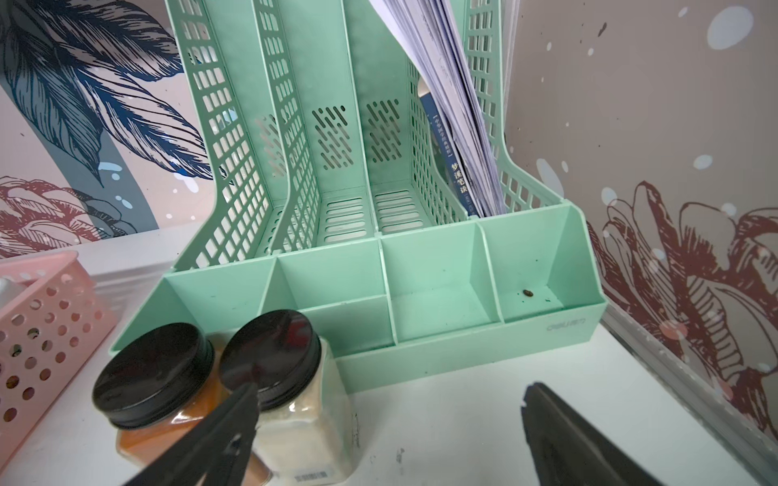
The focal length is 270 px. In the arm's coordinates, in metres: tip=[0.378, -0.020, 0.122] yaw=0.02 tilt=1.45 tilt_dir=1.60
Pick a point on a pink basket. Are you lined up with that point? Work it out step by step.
Pink basket: at (66, 331)
Going straight down, the gripper lands: below the image
Error right in the image ≈ -0.282 m
Error up in the image ≈ 0.100 m
Image right, in the arm's axes = (cos(yaw), sin(yaw)) = (cos(0.02), sin(0.02)) = (1.000, 0.020)
Image up, in the arm's axes = (-sin(yaw), cos(yaw)) = (-0.020, 1.000)
Move = error right · image right + error up · image up = -0.282 · (1.000, 0.020) + 0.100 · (-0.020, 1.000) = (-0.284, 0.094) m
Goal = tip + move = (0.378, -0.020) + (-0.284, 0.094) = (0.094, 0.074) m
Length of the move = √((-0.284)² + 0.094²) = 0.299 m
Lined up (within 0.02 m)? 0.299 ≥ 0.02, so no
